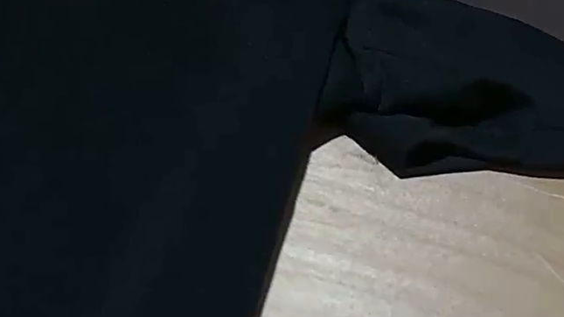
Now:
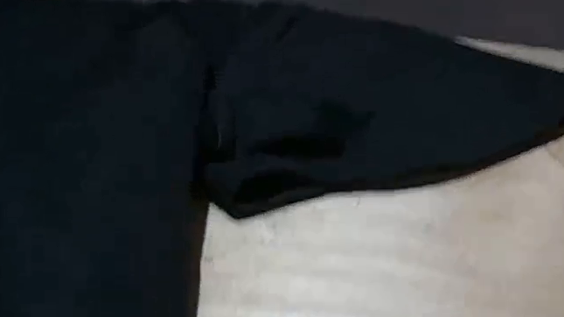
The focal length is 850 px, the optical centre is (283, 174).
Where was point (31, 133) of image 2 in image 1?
[113, 18]
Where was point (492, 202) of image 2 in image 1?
out of view
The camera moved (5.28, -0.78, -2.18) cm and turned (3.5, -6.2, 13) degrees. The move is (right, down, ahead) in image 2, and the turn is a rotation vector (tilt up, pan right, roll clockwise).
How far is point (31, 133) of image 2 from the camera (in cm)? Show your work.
Match in image 1: (113, 18)
Lens distortion: small
Corrected for the turn = (113, 18) rotated by (-3.5, 6.2, -13) degrees = (183, 104)
Shift in x = 183 - 31 = 152 px
Pixels from centre = 183 - 283 = -100 px
Depth = (focal length × move right - pixels from centre × move ahead) / shift = (850 × 5.28 - (-100) × (-2.18)) / 152 = (4488 - 218) / 152 = 4270 / 152 = 28.1 cm
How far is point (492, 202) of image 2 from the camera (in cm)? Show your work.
Match in image 1: out of view, so can't triangulate
Estimated depth ≈ 26.5 cm
